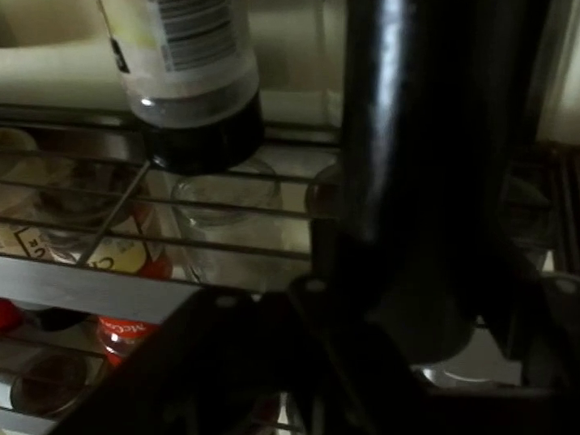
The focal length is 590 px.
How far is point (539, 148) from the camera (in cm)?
22.1
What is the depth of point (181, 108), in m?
0.183
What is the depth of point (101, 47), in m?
0.238
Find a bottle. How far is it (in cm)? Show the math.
Pixel: (172, 10)
Endpoints: (122, 77), (249, 39)
Size in the image = sqrt((249 - 122)^2 + (77 - 39)^2) = 133 px
True size: about 4.0 cm
Distance = focal length * true size / size in the image = 590 * 4.0 / 133 = 17.7 cm
